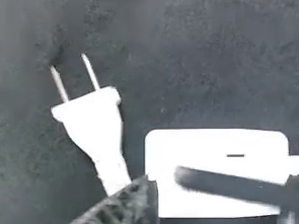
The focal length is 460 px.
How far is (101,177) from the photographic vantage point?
17.4 centimetres

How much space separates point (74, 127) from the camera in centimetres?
17.7

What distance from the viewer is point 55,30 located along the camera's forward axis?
0.606 feet

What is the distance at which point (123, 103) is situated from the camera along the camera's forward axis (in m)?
0.18

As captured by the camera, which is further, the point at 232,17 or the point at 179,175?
the point at 232,17

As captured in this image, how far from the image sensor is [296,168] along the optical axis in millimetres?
147

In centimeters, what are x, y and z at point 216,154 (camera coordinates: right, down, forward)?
(2.2, 1.4, 14.7)

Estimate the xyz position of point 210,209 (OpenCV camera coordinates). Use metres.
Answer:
(0.020, 0.032, 0.148)

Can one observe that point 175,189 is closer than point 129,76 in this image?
Yes

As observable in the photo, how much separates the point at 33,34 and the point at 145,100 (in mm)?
52

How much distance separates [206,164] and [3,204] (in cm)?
8.2

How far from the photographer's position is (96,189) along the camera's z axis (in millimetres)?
174

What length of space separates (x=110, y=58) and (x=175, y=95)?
0.03 m

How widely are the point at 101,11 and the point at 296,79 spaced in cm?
7.9

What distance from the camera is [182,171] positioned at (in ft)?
0.47

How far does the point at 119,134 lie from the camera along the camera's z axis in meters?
0.17

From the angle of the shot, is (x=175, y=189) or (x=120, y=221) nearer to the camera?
(x=120, y=221)

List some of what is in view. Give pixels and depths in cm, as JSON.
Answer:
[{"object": "white block", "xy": [197, 156], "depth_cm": 14.8}]
